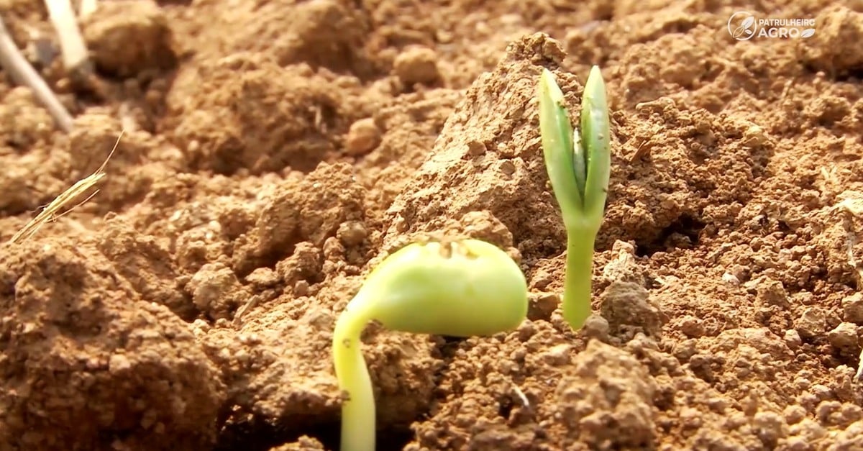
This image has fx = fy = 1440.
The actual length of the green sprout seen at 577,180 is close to 23 mm.
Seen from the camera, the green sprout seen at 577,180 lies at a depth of 129 mm.
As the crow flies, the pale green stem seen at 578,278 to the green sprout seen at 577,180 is 9 mm.
